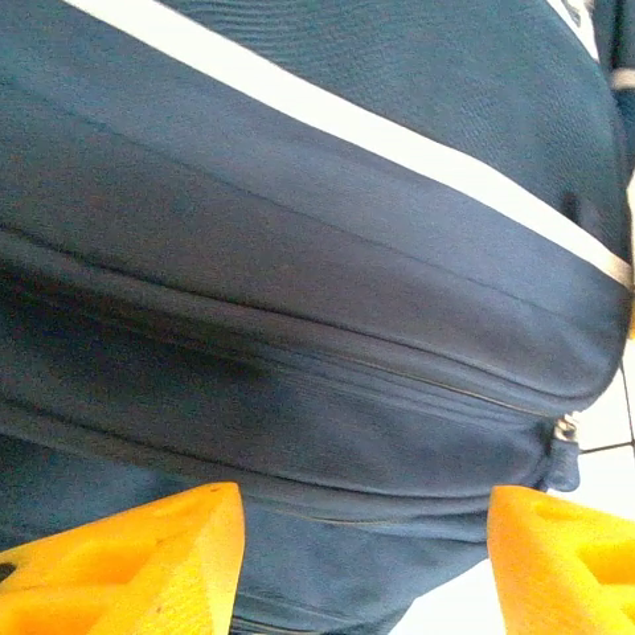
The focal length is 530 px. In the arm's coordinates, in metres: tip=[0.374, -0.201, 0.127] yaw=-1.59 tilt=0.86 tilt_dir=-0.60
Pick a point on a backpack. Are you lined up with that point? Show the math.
Backpack: pixel (294, 250)
Going straight down, the gripper lands at: (281, 493)
Offset right in the image: about -0.006 m (measured in the arm's xy plane; from this camera angle, the point appears right of the landing spot)
Offset up in the image: about 0.056 m
Image right, in the arm's axes = (cos(yaw), sin(yaw)) = (cos(-1.59), sin(-1.59)) = (-0.019, -1.000)
Image up, in the arm's axes = (-sin(yaw), cos(yaw)) = (1.000, -0.019)
Move = offset right * image right + offset up * image up = -0.006 * (-0.019, -1.000) + 0.056 * (1.000, -0.019) = (0.056, 0.005) m
Target = tip + move = (0.374, -0.201) + (0.056, 0.005) = (0.430, -0.196) m
Length of the move = sqrt(0.056^2 + 0.005^2) = 0.056 m
Lined up (within 0.02 m)? 0.056 >= 0.02, so no
